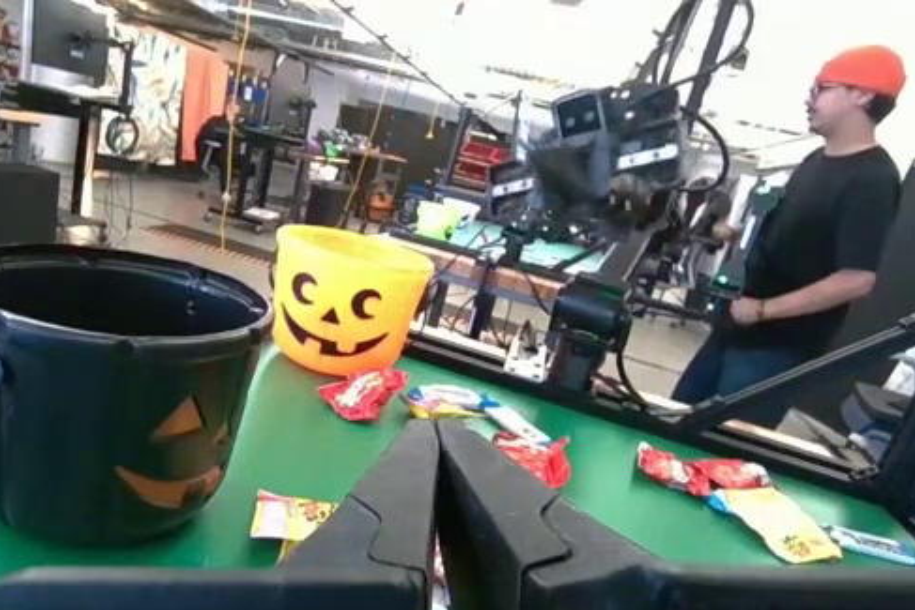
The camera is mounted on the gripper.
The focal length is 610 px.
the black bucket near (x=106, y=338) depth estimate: 10.5 inches
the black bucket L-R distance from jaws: left 5.2 inches
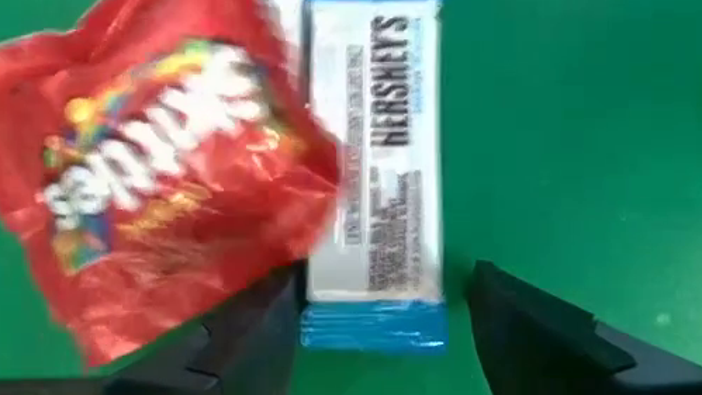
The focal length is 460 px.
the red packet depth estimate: 3.5 inches
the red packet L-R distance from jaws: left 2.1 inches
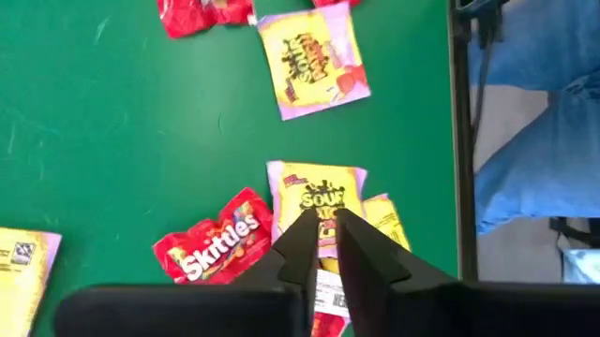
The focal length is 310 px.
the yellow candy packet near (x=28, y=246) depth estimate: 7.0 inches
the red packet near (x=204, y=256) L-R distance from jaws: left 2.9 inches
